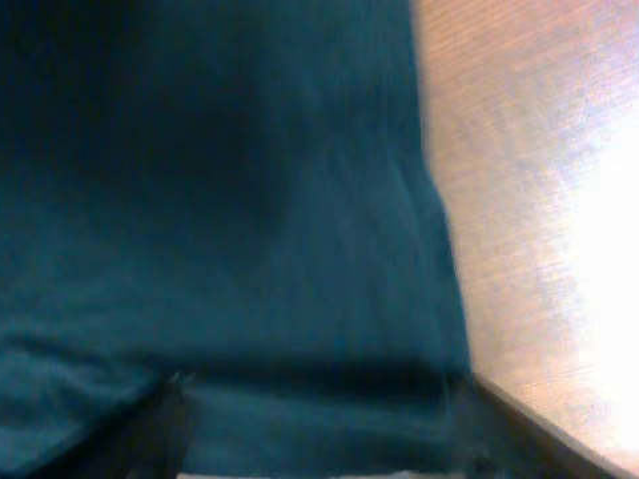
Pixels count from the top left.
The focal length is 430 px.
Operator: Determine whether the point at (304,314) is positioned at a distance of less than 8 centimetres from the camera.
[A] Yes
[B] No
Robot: [B] No
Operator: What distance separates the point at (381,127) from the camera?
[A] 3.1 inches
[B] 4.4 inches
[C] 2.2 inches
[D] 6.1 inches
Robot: [D] 6.1 inches
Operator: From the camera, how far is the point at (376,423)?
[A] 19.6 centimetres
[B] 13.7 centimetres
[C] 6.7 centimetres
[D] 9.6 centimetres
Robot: [A] 19.6 centimetres
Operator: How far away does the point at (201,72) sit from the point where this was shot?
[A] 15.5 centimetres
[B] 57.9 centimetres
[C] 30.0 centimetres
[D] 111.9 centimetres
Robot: [A] 15.5 centimetres
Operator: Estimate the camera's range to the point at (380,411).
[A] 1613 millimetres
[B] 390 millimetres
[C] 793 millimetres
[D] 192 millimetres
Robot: [D] 192 millimetres
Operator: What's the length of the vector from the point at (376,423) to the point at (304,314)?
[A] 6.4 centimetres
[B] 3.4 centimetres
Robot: [A] 6.4 centimetres
